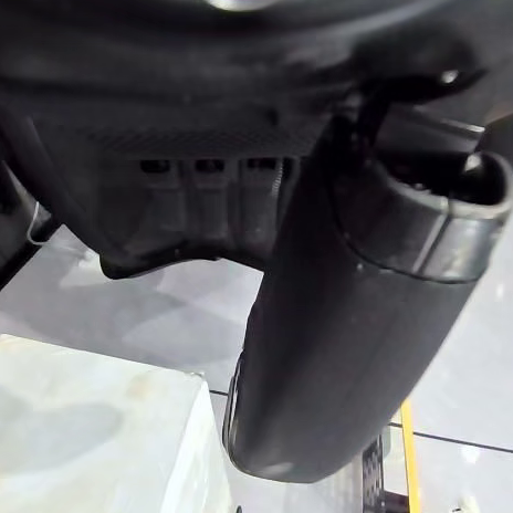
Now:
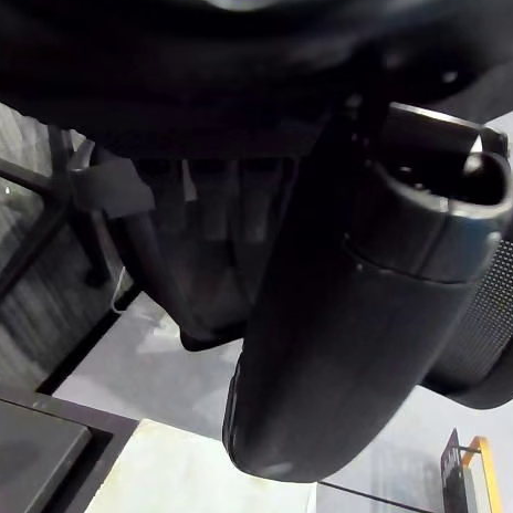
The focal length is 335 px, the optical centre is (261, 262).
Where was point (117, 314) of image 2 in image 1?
[36, 246]
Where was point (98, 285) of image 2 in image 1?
[8, 212]
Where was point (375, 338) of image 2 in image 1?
on the gripper
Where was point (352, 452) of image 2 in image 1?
on the gripper
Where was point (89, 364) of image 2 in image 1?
[3, 299]
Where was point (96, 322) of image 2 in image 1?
[11, 254]
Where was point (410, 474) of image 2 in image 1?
hidden
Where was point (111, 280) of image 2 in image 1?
[23, 206]
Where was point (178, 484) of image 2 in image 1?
[35, 403]
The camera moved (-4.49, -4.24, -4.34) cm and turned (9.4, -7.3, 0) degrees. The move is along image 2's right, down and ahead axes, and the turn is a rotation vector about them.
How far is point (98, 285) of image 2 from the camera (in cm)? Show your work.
In image 1: (8, 212)
Lens distortion: small
With the camera's turn undone = (8, 212) rotated by (-9.4, 7.3, 0) degrees = (72, 269)
Parallax in x = 72 - 98 = -26 px
Pixels from centre = 72 - 261 = -189 px
Depth = (focal length * move right - pixels from centre * move ahead) / parallax = (335 * (-4.49) - (-189) * (-4.34)) / (-26) = (-1504.15 - 820.26) / (-26) = -2324.41 / (-26) = 89.4 cm
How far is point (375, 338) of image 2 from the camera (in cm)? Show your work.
In image 1: it moves with the camera, so can't triangulate
Depth by eye ~ 5.1 cm
